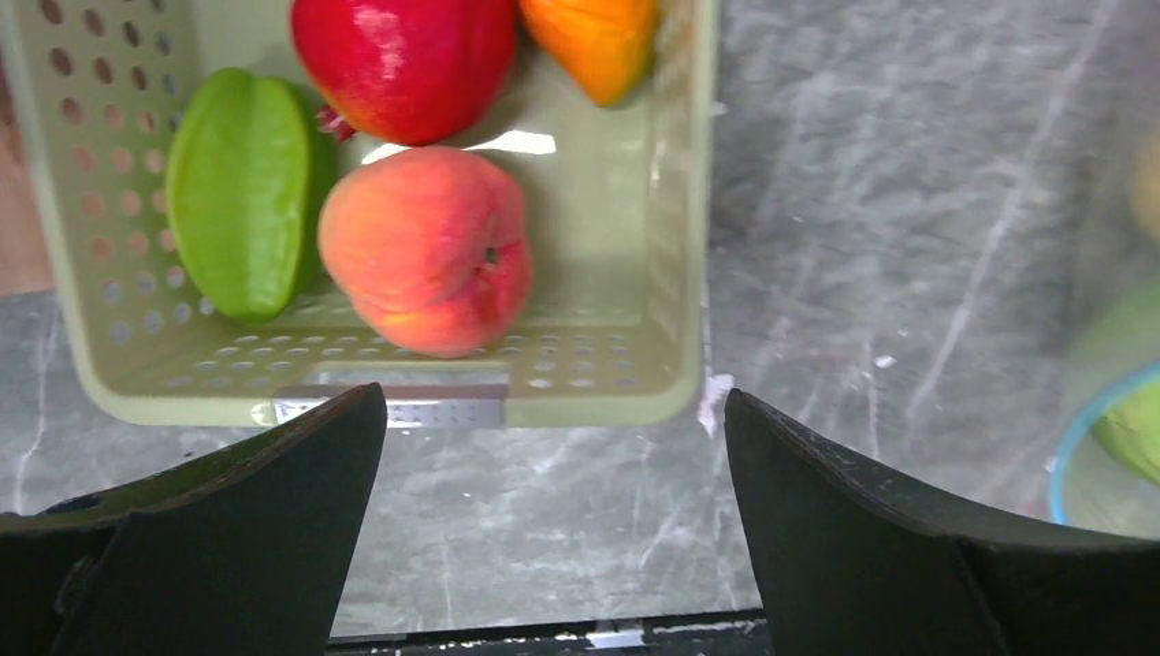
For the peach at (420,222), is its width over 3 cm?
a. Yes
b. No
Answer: a
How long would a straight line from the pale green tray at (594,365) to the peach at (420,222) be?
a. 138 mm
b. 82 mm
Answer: b
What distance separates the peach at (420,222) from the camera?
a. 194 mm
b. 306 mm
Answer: a
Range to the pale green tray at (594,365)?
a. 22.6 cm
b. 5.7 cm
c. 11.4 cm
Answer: a
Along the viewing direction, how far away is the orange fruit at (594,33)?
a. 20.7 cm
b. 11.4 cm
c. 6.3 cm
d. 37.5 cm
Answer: a
